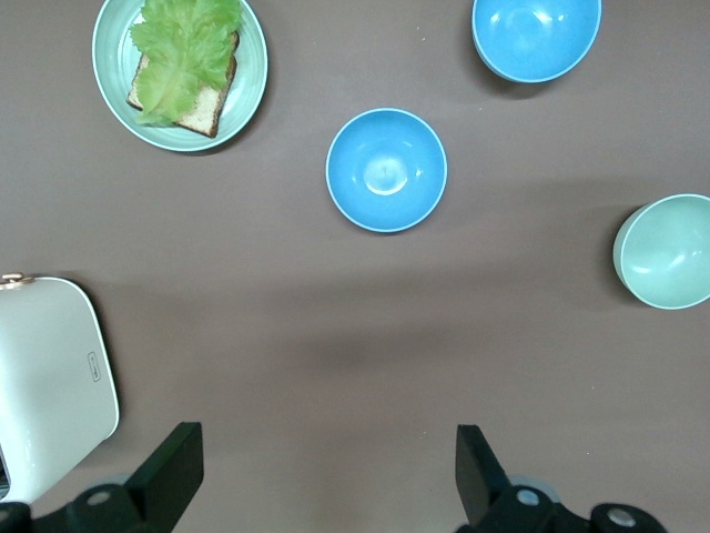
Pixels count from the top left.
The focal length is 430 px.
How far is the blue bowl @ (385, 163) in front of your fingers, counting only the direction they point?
358 millimetres.
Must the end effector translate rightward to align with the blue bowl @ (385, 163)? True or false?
True.
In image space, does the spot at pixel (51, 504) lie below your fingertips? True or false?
True.
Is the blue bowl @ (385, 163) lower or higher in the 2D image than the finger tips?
Higher.
